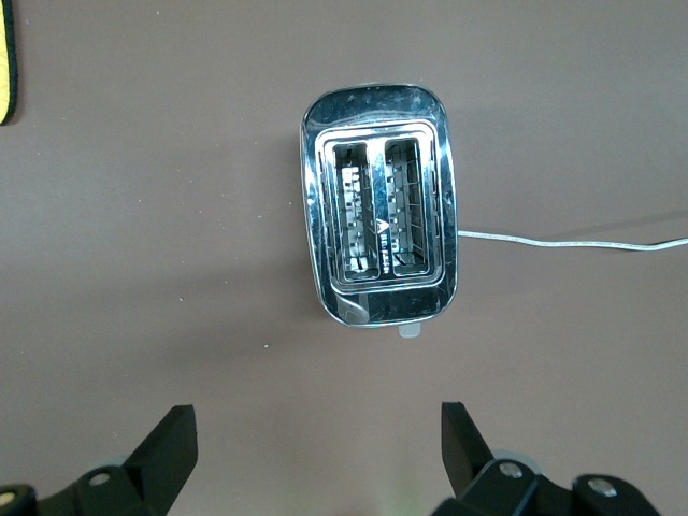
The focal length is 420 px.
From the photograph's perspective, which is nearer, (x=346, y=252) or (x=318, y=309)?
(x=346, y=252)

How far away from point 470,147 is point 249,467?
1.976ft

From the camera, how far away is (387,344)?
2.092 ft

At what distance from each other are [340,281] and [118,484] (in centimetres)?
34.1

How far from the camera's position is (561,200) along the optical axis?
605mm

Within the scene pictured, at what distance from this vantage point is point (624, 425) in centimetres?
66.2

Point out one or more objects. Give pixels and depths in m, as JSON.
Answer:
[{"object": "toaster", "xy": [378, 249], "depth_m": 0.441}]

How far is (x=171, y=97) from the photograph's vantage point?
578 mm

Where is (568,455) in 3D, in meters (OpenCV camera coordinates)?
(0.360, 0.318, 0.669)

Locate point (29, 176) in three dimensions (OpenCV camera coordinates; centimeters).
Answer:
(-45.7, -12.0, 59.4)

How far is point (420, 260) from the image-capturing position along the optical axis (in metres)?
0.46

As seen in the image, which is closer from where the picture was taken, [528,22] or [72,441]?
[528,22]

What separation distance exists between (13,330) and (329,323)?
1.587 ft

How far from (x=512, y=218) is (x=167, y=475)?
0.58 metres

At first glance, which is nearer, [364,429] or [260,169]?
[260,169]

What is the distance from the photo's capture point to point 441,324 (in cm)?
63.3

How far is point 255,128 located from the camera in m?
0.59

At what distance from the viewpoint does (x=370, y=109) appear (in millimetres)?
414
